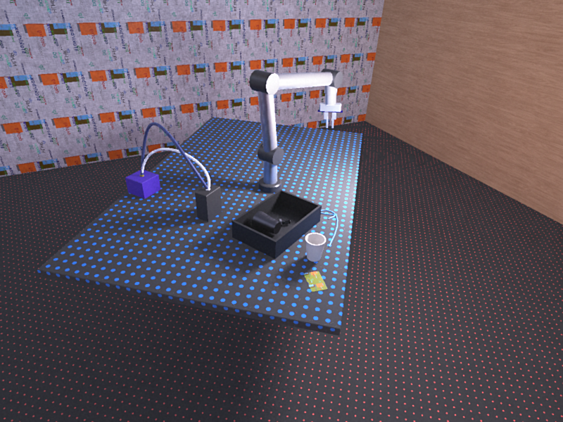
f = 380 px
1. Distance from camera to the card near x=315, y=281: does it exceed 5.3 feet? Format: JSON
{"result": false}
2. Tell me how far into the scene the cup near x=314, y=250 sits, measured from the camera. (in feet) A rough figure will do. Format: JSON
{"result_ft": 4}
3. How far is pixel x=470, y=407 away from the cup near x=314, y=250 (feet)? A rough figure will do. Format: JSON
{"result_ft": 4}
